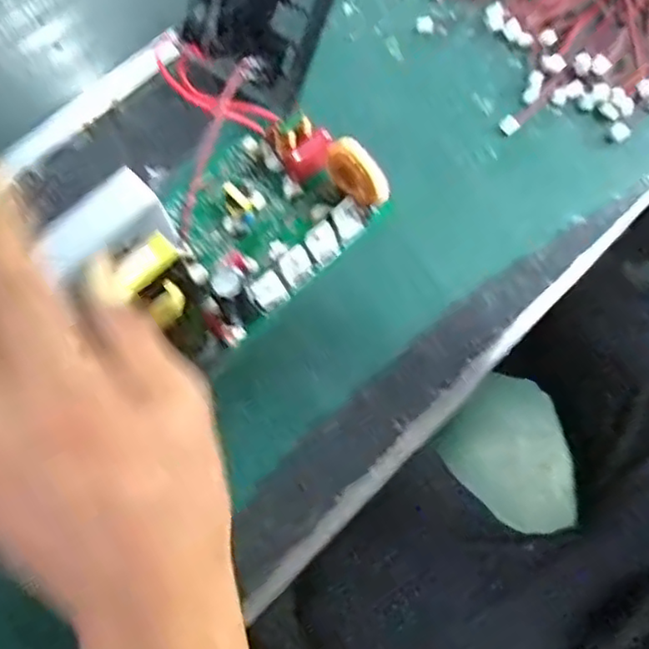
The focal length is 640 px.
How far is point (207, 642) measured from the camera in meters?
0.209

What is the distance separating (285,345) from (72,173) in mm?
169

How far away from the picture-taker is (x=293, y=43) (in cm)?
36.6

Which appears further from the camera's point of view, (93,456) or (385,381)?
(385,381)

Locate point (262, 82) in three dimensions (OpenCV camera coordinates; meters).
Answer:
(-0.037, -0.144, 0.378)

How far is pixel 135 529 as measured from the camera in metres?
0.198

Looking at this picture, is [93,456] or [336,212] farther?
[336,212]

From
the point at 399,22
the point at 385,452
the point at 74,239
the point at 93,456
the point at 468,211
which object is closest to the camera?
the point at 93,456

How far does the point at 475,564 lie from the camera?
1.486 feet

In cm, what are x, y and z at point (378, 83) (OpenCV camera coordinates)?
(3.3, -15.0, 39.6)

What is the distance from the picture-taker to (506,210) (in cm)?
36.6

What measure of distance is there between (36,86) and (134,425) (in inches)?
52.82

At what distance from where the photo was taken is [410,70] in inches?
15.70

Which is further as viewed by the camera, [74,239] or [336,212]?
[336,212]

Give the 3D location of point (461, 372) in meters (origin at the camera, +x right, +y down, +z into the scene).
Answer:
(0.072, 0.025, 0.337)

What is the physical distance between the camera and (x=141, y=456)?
0.201m

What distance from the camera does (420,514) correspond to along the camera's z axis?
18.60 inches

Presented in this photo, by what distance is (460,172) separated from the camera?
374 millimetres

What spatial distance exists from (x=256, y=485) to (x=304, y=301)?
0.097 meters

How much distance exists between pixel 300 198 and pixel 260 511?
0.561 feet

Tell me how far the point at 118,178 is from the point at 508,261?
8.24 inches

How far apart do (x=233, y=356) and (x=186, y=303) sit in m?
0.037

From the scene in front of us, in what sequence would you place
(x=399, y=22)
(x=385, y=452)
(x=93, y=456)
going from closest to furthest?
(x=93, y=456) < (x=385, y=452) < (x=399, y=22)
